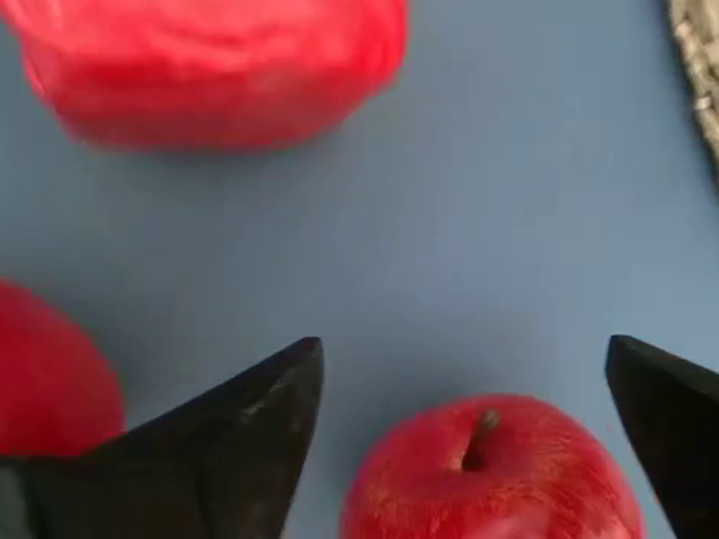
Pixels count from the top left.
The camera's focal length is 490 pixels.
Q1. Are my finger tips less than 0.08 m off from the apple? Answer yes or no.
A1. yes

